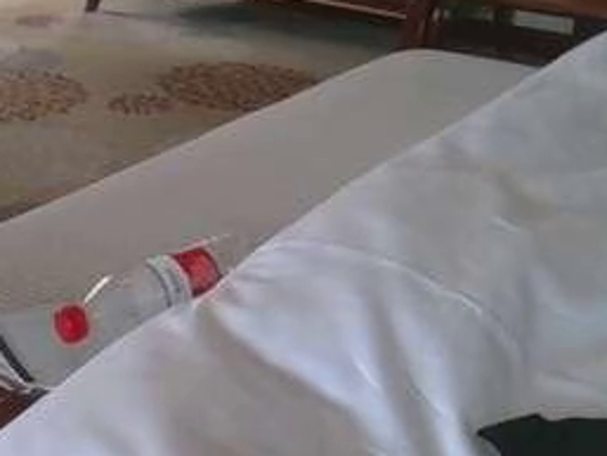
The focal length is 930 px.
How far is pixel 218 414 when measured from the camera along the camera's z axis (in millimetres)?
399

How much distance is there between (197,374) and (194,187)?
0.756m

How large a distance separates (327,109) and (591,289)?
3.174ft

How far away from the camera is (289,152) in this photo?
4.284 ft

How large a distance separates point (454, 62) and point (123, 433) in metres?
1.553

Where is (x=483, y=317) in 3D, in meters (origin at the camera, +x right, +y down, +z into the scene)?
(0.093, 0.048, 0.511)

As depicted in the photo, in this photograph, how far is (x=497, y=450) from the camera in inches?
17.51

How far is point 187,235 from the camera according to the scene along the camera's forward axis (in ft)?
3.401

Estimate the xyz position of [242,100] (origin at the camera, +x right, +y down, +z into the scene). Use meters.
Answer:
(-0.198, -0.392, 2.974)

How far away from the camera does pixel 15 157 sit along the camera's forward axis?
237.2 cm

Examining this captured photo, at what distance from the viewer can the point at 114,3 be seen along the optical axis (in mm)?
4014

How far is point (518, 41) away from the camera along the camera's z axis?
3.617 metres

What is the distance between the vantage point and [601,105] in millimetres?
924

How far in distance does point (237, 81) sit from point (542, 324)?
2.668 m

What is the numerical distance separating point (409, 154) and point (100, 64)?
2605mm

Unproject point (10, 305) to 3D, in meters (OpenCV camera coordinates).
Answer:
(-0.273, 0.071, 0.844)

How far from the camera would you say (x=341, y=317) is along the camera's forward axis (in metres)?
0.485
